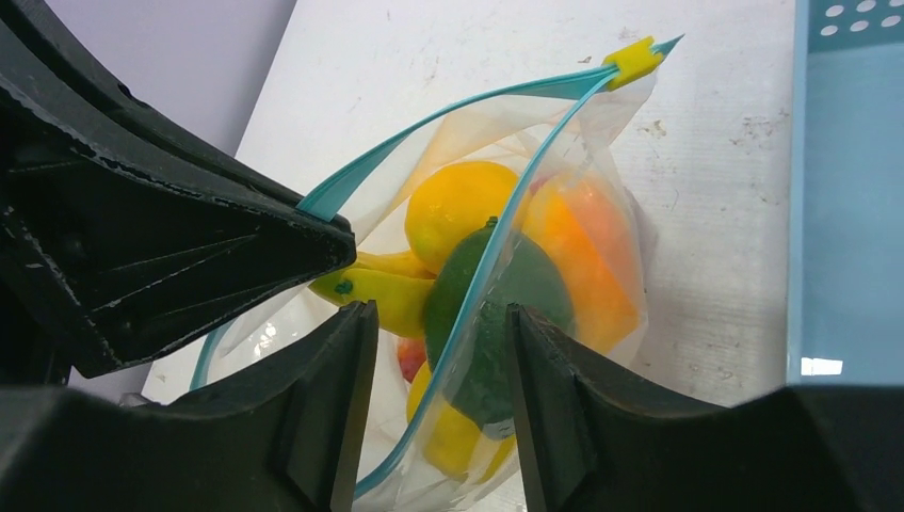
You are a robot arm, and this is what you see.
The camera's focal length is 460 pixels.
Q1. Is 10 centimetres more than the distance from the fingertips to the light-blue basket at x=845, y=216?
A1. No

Q2. Tell me which way, left or right, the TCP should go for the yellow toy banana at x=400, y=292.
A2. Left

Q3. How much farther forward along the gripper's axis is the yellow toy banana at x=400, y=292 than the fingertips? Round it. Spell it out.
A3. Three centimetres

